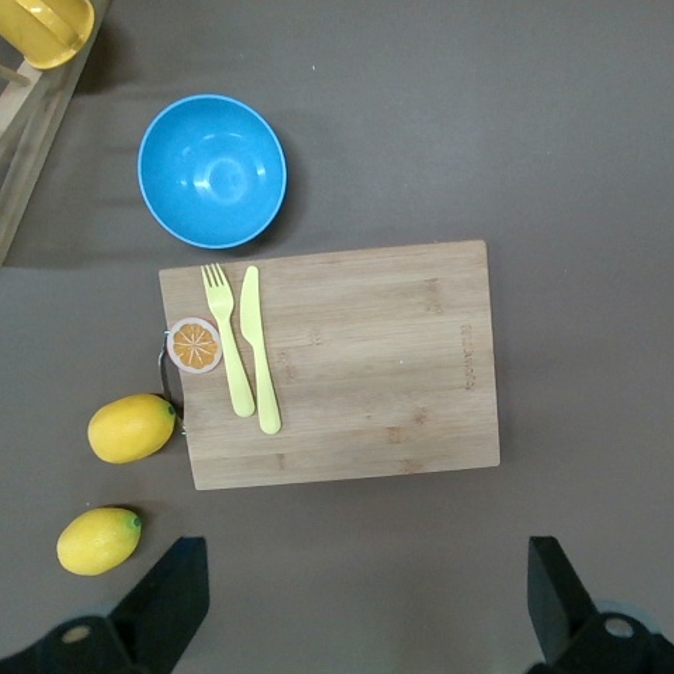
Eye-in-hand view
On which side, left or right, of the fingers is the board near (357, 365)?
left
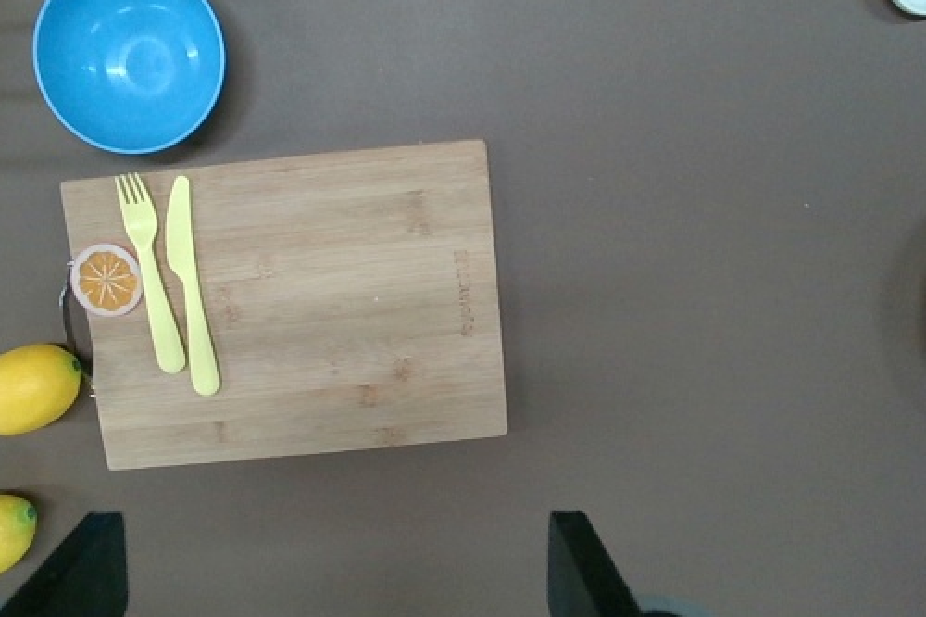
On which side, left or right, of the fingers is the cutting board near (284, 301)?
left
